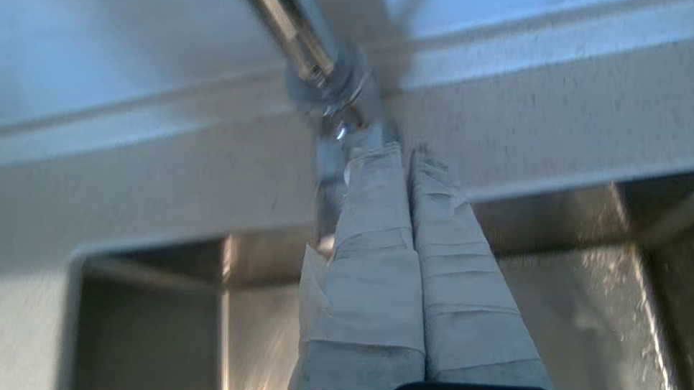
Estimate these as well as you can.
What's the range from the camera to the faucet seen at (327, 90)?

It's roughly 234 mm from the lens.

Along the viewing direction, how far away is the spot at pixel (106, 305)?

The spot at pixel (106, 305) sits about 396 mm away.

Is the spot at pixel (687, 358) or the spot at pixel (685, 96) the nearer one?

The spot at pixel (685, 96) is the nearer one.

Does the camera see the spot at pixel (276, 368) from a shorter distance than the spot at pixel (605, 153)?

No

